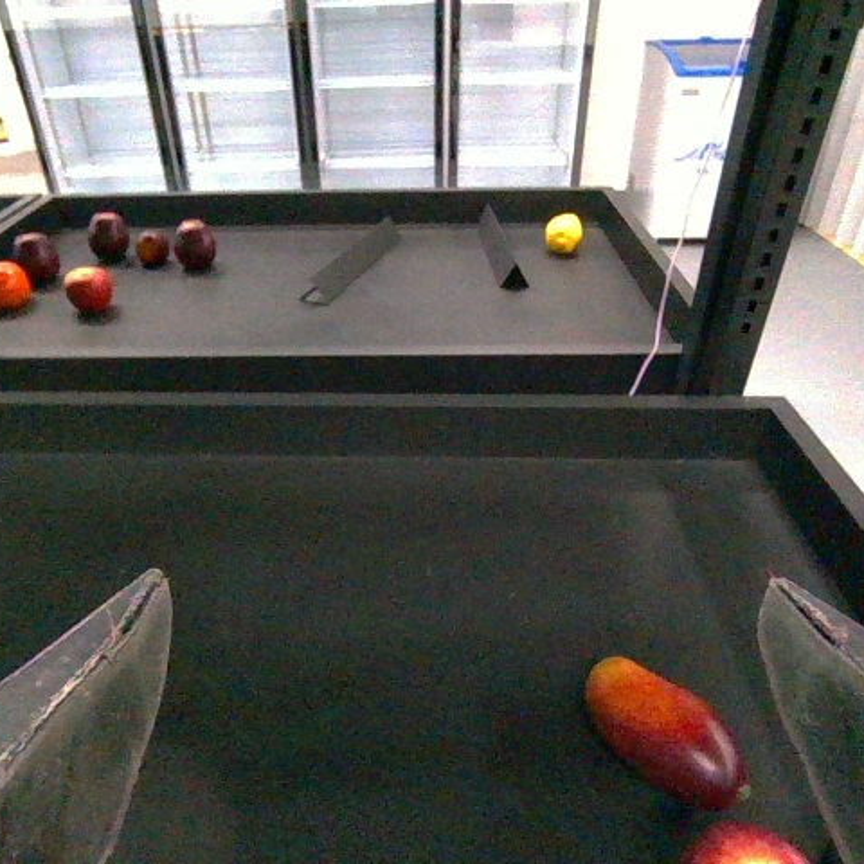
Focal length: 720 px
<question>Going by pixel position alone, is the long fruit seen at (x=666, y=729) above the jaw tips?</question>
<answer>no</answer>
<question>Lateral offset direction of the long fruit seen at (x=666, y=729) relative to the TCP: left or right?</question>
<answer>right</answer>
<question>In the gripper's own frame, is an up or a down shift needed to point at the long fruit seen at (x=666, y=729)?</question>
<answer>down</answer>
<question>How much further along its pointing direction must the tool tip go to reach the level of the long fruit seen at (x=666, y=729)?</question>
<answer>24.2 cm</answer>
